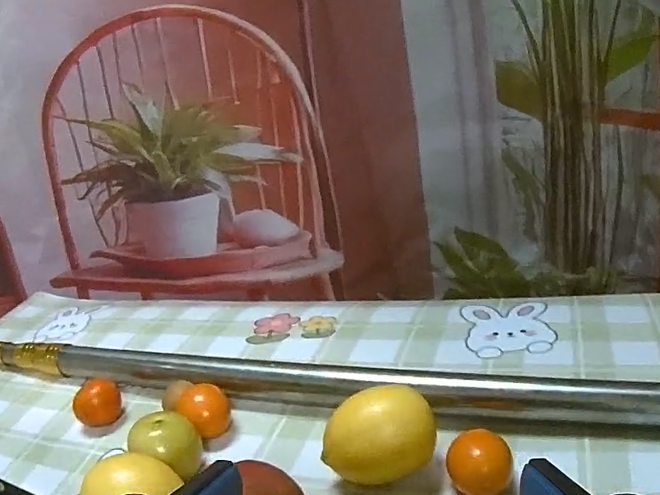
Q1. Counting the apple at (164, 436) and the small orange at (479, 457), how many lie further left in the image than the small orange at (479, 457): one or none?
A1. One

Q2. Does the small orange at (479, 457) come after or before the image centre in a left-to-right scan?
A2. After

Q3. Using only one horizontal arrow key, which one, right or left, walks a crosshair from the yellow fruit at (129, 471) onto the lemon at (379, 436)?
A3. Right

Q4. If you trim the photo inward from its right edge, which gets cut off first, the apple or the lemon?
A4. The lemon

